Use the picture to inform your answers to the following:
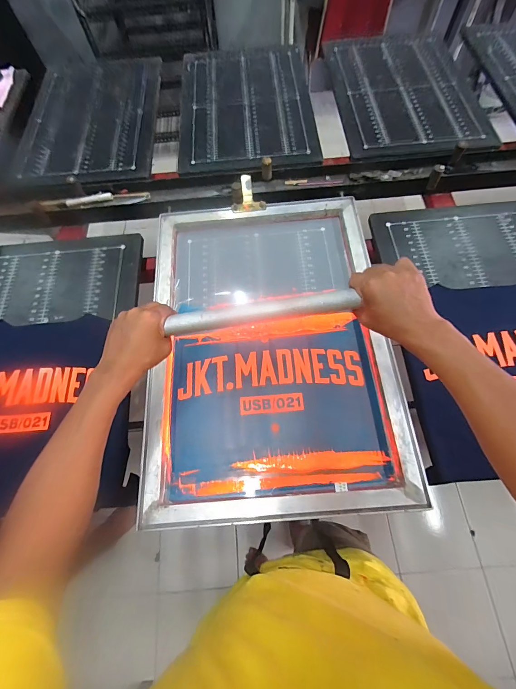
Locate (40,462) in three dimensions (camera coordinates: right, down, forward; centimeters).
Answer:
(-23.9, 13.0, 33.8)

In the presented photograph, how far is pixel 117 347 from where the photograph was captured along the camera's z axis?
1.291ft

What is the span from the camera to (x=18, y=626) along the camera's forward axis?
238 millimetres

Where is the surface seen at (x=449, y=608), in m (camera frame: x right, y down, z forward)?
(0.665, 0.916, 1.067)

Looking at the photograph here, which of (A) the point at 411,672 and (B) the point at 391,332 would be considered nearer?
(A) the point at 411,672

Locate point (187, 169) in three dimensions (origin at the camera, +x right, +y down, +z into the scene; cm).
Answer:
(-19.0, -47.3, 83.0)

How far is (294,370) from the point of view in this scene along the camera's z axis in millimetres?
599

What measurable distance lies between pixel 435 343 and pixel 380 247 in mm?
435

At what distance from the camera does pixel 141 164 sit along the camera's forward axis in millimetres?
845

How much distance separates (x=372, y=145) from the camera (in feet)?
2.703

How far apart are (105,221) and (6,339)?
0.373 meters

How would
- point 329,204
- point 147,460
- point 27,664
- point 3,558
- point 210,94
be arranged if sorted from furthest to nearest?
point 210,94 → point 329,204 → point 147,460 → point 3,558 → point 27,664

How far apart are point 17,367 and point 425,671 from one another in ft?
2.497

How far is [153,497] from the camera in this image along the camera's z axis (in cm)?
50.2

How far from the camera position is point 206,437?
56.0 cm

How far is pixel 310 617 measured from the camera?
29.9cm

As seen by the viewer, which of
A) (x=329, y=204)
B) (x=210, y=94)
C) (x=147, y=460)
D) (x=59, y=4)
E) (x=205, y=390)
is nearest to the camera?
(x=147, y=460)

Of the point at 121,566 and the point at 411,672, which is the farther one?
the point at 121,566

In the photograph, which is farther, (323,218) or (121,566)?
(121,566)

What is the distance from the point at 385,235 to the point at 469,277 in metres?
0.201

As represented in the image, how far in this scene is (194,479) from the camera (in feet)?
1.744

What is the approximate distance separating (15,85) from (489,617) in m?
2.346

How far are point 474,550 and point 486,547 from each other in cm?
4.9
